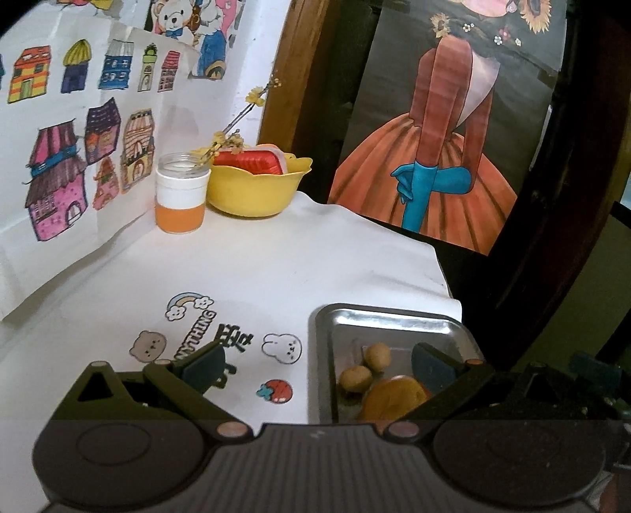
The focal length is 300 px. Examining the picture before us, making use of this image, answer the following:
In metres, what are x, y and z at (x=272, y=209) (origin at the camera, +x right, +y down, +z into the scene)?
(-0.079, -0.111, 0.496)

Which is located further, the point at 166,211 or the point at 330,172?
the point at 330,172

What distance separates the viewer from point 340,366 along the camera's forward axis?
282mm

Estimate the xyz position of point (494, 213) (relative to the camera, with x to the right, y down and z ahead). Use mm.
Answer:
(590, -200, 834)

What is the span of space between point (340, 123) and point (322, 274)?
0.542 meters

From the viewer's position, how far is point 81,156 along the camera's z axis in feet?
0.672

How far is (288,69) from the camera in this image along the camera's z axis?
0.502m

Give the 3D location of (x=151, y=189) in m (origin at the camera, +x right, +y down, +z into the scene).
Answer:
(-0.248, -0.126, 0.373)

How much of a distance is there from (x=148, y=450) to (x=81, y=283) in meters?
0.330

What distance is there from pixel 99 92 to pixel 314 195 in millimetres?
724

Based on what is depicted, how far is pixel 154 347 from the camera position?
0.240m

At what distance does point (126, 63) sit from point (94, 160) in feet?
0.387

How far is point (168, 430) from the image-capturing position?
5.3 centimetres

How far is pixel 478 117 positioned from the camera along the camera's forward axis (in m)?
0.679

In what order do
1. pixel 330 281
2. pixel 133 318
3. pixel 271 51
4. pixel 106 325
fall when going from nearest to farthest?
pixel 106 325
pixel 133 318
pixel 330 281
pixel 271 51

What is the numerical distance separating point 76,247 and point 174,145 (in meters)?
0.236

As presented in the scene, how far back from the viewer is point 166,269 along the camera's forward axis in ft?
1.105

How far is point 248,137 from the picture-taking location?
592 millimetres

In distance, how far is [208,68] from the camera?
38.7cm

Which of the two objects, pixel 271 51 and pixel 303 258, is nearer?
pixel 303 258

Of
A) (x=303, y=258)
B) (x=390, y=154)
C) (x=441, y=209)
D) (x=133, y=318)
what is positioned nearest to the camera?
(x=133, y=318)

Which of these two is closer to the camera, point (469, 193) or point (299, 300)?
point (299, 300)

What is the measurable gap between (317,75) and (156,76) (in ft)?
1.385
